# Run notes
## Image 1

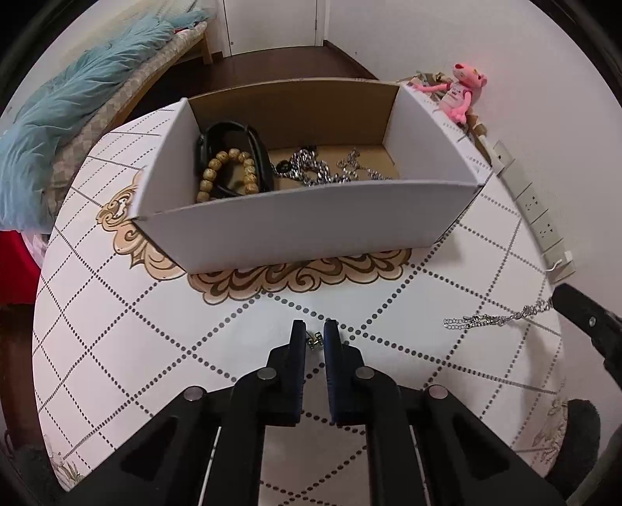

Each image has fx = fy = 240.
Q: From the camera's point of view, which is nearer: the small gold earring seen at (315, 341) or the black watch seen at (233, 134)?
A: The small gold earring.
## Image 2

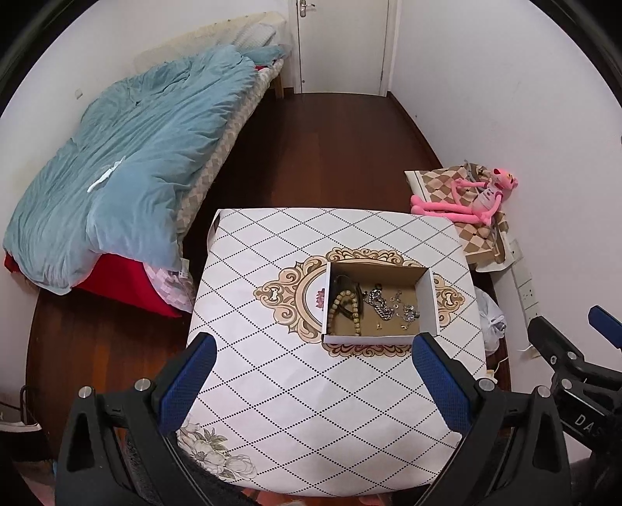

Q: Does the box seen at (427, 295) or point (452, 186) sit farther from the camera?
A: Point (452, 186).
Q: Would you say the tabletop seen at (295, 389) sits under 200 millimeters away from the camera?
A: No.
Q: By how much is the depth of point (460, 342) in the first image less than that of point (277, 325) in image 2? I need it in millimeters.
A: 270 millimeters.
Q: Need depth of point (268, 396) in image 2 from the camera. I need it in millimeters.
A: 340 millimeters.
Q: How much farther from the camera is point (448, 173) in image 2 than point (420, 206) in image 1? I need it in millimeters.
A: 766 millimeters.
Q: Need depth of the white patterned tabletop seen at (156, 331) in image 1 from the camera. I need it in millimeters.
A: 132 millimeters.
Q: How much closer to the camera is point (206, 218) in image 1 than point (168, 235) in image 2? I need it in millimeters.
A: 349 millimeters.
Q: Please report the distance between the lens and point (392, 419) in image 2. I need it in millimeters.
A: 314 millimeters.
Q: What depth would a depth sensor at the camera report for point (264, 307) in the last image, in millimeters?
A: 421 millimeters.
